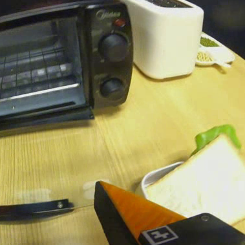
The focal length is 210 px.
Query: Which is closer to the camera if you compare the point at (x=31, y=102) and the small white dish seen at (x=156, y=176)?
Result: the small white dish seen at (x=156, y=176)
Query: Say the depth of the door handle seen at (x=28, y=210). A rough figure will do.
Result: approx. 7 in
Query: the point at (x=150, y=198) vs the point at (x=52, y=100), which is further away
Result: the point at (x=52, y=100)
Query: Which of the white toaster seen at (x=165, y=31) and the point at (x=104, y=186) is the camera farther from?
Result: the white toaster seen at (x=165, y=31)
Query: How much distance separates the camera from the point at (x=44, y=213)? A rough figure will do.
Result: approx. 7 in
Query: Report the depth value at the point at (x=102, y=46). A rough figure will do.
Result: approx. 9 in
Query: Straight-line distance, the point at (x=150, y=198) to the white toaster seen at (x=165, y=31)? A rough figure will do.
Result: approx. 11 in
